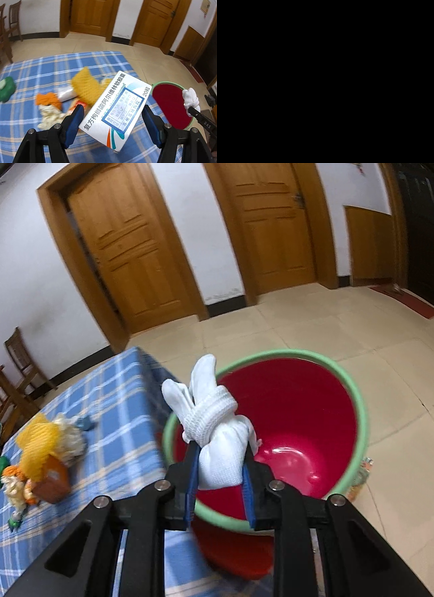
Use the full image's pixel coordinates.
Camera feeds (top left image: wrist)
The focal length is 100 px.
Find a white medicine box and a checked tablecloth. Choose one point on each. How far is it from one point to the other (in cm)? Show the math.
White medicine box: at (115, 112), depth ≈ 9.6 cm
Checked tablecloth: at (34, 70), depth ≈ 27.0 cm
Offset across the image ≈ 29.2 cm
Depth offset = 27.0 - 9.6 = 17.4 cm
Total distance = √(offset across the image² + depth offset²) = √(29.2² + 17.4²) = 34.0 cm
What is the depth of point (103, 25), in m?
1.722
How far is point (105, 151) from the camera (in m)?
0.169
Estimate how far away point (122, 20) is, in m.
1.489
